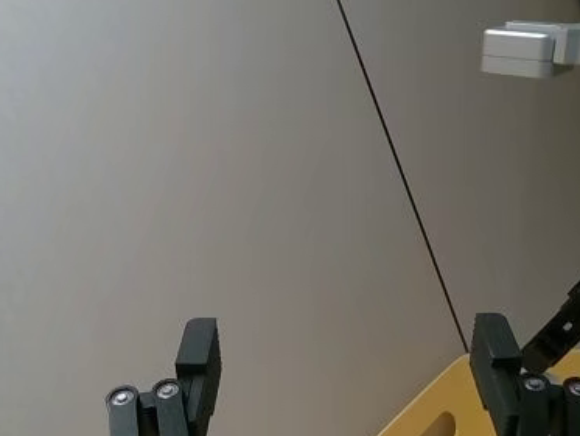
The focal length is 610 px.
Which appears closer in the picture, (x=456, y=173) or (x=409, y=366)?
(x=409, y=366)

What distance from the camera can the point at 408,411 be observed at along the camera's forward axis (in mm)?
534

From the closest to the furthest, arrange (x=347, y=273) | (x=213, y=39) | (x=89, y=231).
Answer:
(x=89, y=231) → (x=213, y=39) → (x=347, y=273)

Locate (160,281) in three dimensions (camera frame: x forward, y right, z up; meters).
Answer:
(0.423, -0.087, -0.043)

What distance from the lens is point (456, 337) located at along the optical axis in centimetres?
59.4

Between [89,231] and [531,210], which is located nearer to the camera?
[89,231]

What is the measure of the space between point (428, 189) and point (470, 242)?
7.9 centimetres

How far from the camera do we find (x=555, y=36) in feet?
1.010

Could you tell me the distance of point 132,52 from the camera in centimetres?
42.8

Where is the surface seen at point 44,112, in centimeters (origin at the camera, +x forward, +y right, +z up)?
(39.0, -15.3, 6.6)

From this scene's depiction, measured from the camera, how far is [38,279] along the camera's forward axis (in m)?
0.377

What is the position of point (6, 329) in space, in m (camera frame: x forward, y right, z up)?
(0.364, -0.164, -0.065)

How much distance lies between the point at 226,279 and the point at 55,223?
0.413 feet

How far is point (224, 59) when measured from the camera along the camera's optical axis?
18.60 inches

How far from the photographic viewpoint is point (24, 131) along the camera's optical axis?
382 millimetres

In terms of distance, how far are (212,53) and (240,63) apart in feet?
0.080

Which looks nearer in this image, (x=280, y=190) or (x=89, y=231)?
(x=89, y=231)

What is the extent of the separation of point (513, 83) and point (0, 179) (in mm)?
559

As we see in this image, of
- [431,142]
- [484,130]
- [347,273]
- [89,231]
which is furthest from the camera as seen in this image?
[484,130]

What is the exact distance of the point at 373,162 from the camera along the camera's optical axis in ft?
1.817

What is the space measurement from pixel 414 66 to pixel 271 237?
0.806 feet

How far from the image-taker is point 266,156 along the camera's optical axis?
485mm

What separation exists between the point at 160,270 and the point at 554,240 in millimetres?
499
